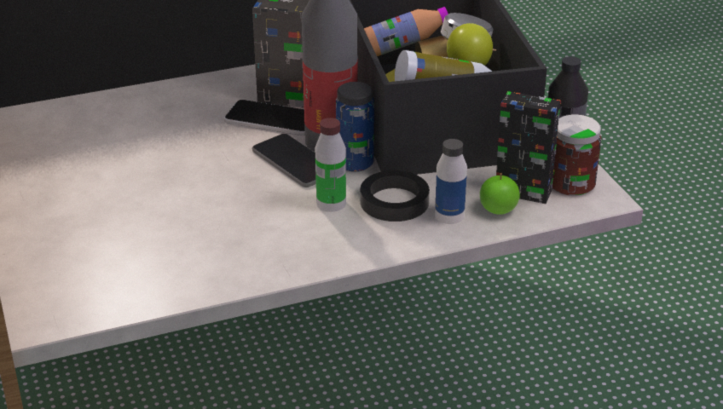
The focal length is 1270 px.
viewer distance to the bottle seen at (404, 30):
2.2 m
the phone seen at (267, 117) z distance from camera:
2.2 m
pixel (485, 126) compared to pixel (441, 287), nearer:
Pixel (485, 126)
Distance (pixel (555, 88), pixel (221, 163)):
0.6 m
